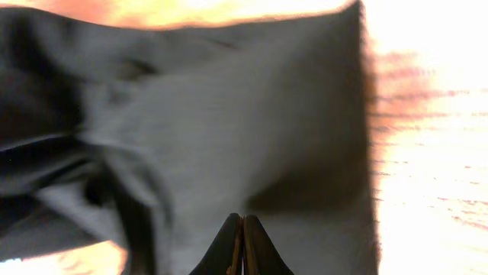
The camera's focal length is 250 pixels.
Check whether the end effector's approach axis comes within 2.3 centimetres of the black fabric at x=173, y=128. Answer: no
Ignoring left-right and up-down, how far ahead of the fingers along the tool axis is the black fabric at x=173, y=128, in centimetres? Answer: 10.4 centimetres
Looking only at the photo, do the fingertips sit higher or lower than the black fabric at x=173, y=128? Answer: lower
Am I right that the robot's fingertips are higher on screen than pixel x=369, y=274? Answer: yes
